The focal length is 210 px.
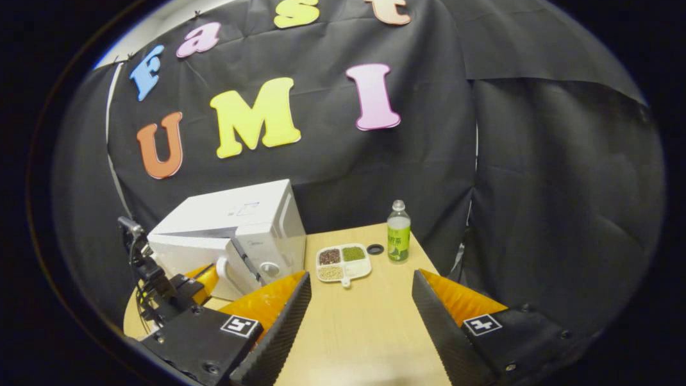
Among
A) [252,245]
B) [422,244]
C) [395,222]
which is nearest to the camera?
[252,245]

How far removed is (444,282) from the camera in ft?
0.356

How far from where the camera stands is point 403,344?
303 mm

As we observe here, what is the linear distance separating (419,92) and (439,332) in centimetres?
87.5

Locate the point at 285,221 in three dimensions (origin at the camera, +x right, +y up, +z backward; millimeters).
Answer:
(-152, -85, -519)

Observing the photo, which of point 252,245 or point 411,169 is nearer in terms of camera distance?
point 252,245

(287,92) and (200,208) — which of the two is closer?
(200,208)

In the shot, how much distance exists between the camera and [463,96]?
0.675m

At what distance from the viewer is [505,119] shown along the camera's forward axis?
53.6 cm

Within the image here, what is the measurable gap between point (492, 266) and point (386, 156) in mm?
806

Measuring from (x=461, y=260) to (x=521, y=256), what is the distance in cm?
53.9

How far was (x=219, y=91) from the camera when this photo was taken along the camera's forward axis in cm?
63.0

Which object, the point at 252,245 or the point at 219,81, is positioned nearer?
the point at 252,245

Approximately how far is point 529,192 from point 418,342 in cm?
66.6

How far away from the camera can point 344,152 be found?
2.617 feet

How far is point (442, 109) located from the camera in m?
0.718

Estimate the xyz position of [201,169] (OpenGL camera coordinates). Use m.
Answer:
(-0.584, 0.110, -0.688)

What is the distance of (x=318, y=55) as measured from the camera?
652 millimetres

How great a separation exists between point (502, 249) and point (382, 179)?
0.675 metres

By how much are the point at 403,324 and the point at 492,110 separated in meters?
0.876

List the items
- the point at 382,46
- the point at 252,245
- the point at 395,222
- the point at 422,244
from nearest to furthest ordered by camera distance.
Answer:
the point at 252,245
the point at 395,222
the point at 382,46
the point at 422,244

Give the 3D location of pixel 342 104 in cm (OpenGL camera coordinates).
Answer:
(-0.8, 39.1, -73.3)

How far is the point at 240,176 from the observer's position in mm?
778
